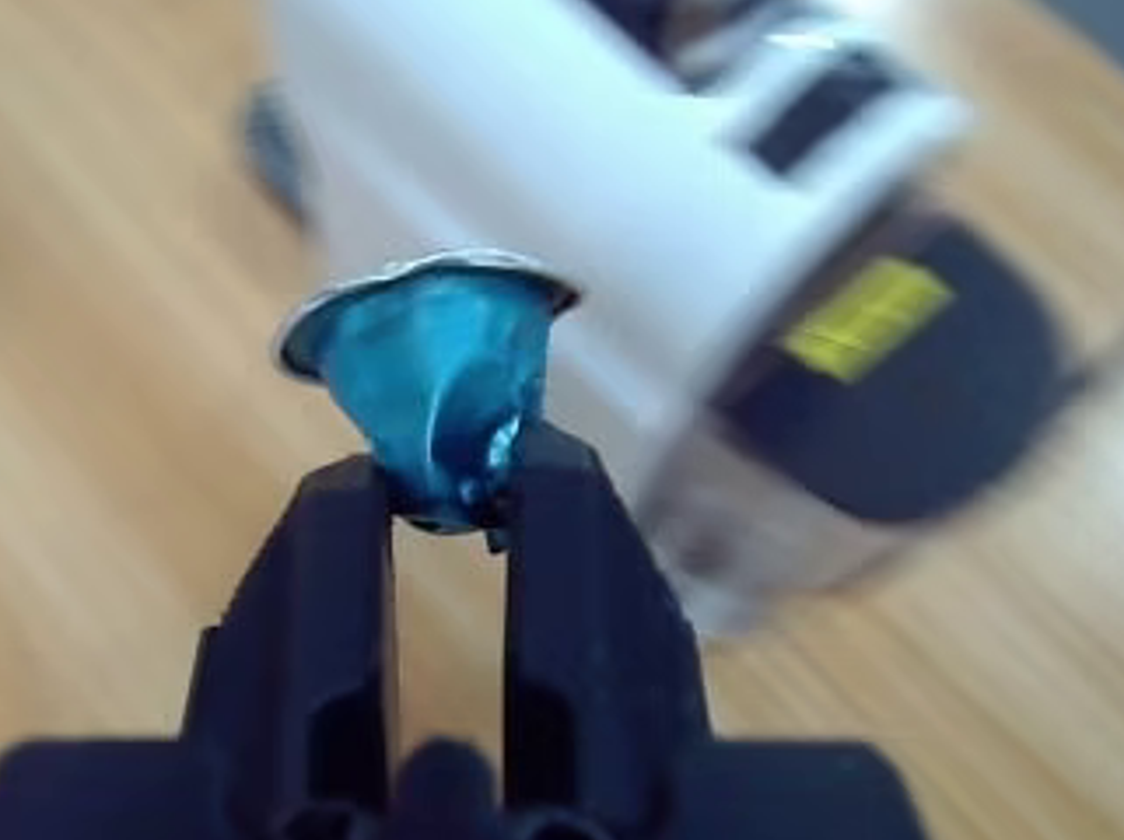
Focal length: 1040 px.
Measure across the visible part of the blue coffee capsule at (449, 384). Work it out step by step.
True span ≈ 3.1 cm
Edge pixels: (291, 323), (539, 419)
Span in pixels = √((539 - 291)² + (419 - 323)²) = 266 px
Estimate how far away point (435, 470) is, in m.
0.11
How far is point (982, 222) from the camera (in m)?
0.51
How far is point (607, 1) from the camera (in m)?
0.26
